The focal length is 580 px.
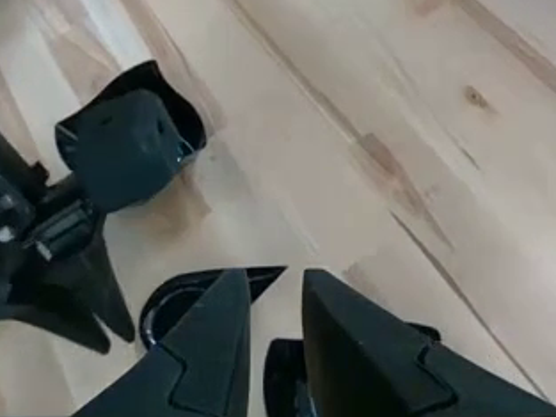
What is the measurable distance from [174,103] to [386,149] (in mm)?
136

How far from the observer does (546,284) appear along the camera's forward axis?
1.020 ft

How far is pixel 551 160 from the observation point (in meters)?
0.334

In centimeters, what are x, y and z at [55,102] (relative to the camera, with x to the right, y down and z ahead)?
(-17.3, -8.3, 43.4)

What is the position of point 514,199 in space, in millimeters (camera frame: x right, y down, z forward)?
(130, -5, 331)

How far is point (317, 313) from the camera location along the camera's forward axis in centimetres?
9.6

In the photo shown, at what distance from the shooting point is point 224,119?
0.393 meters

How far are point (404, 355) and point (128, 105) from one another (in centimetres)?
21.6

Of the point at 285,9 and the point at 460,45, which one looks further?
the point at 285,9

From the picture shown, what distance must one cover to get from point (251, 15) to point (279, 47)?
1.54 inches

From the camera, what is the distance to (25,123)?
43.2 centimetres

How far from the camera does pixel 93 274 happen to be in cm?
27.8

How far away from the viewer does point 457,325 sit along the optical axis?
313mm

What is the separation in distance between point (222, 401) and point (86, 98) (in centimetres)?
40.5

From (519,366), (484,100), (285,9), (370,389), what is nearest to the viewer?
(370,389)

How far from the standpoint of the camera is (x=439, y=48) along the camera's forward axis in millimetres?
376

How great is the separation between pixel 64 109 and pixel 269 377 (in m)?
0.264

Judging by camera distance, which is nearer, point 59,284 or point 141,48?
point 59,284

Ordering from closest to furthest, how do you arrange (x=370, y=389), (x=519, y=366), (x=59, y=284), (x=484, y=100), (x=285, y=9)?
(x=370, y=389) → (x=59, y=284) → (x=519, y=366) → (x=484, y=100) → (x=285, y=9)

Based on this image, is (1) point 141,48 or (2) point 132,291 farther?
(1) point 141,48

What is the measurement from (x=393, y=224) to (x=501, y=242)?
0.191 ft

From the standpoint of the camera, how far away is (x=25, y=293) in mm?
274

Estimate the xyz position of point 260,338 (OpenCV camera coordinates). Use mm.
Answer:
(-11, 74, 333)
